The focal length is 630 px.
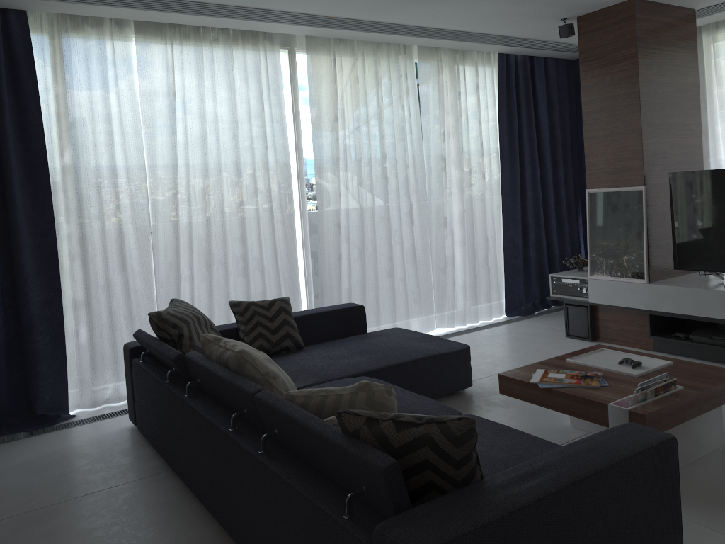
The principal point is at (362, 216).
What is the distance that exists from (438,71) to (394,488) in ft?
14.9

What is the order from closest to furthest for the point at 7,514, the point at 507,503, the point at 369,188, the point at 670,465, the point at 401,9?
1. the point at 507,503
2. the point at 670,465
3. the point at 7,514
4. the point at 401,9
5. the point at 369,188

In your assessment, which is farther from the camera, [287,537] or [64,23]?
[64,23]

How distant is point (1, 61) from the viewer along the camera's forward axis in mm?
3759

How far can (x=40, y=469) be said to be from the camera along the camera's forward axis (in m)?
3.19

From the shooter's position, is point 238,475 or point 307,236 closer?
point 238,475

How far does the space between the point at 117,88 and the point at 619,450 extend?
12.1ft

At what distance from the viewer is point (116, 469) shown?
3130mm

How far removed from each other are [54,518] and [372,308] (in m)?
2.99

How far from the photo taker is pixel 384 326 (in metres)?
5.35

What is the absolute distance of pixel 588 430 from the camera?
319 centimetres

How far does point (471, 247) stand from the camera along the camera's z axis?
230 inches

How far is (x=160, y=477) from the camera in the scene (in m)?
2.99

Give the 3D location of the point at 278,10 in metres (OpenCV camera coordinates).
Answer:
(-0.56, -1.37, 4.19)

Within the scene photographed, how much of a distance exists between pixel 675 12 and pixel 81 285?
4.70 meters

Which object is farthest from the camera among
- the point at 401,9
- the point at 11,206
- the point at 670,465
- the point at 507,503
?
the point at 401,9

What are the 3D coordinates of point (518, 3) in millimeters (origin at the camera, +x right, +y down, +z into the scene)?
(1098, -1497, 4397)

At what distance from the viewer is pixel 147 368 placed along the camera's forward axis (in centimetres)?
333

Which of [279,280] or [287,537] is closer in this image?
[287,537]

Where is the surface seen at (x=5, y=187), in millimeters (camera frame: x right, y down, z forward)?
(-2164, -174, 3789)

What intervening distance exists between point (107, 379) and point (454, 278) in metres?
3.03

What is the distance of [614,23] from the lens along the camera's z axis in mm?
4613

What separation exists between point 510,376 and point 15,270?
9.73 feet
